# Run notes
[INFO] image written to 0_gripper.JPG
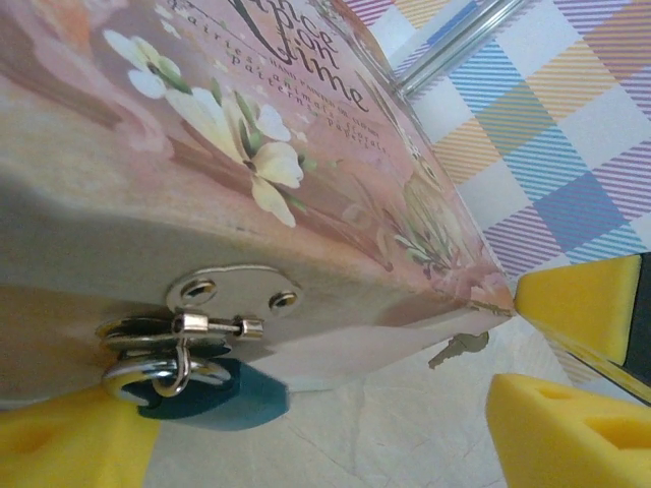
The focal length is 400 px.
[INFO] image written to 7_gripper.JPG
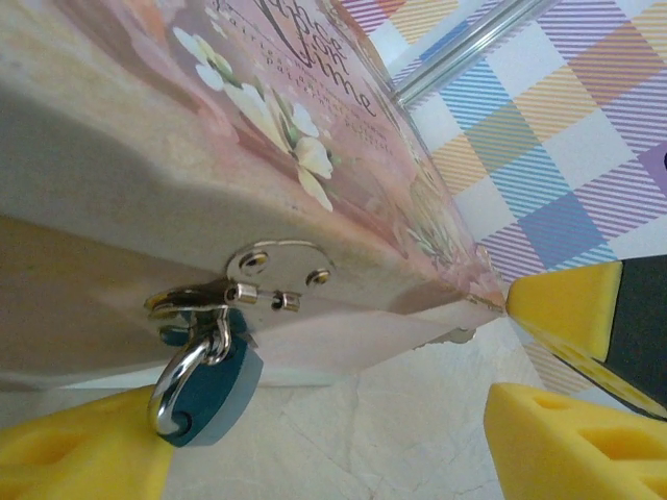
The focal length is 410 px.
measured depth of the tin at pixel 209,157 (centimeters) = 5.0
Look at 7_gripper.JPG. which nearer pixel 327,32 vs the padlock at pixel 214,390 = padlock at pixel 214,390
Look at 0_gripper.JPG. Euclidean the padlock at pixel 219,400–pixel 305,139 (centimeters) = 5.4
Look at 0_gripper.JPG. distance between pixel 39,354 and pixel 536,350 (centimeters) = 52.7
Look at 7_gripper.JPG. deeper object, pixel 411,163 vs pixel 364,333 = pixel 411,163
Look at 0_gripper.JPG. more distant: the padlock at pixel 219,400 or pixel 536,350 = pixel 536,350
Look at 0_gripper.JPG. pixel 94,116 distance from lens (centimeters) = 4.3
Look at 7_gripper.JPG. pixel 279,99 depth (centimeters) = 7.8
